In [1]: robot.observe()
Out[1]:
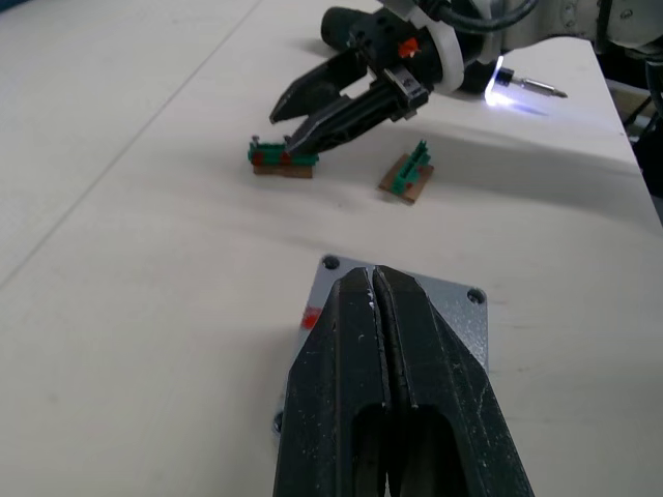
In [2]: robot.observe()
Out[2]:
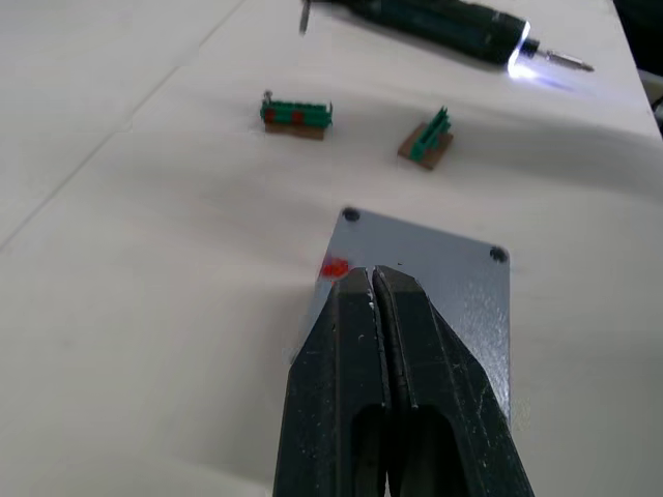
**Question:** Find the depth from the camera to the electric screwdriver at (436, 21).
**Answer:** 331 millimeters

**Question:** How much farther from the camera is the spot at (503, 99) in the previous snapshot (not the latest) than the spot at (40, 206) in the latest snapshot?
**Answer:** 160 millimeters

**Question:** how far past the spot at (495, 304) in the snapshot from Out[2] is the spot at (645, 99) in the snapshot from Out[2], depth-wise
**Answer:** 193 millimeters

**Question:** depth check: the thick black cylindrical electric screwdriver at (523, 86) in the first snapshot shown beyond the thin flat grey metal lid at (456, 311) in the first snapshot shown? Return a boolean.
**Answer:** true

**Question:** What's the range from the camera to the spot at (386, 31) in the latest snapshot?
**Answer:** 358 millimeters

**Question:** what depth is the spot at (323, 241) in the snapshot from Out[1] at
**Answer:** 239 millimeters

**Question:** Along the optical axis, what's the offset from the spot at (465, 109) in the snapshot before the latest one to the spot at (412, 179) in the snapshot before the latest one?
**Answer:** -85 millimeters

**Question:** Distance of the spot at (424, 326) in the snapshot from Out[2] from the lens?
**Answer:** 67 millimeters

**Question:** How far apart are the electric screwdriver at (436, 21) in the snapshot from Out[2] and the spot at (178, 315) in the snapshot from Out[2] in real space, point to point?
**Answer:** 306 millimeters

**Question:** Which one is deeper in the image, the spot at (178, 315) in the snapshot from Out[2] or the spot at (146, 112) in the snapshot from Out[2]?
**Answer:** the spot at (146, 112) in the snapshot from Out[2]

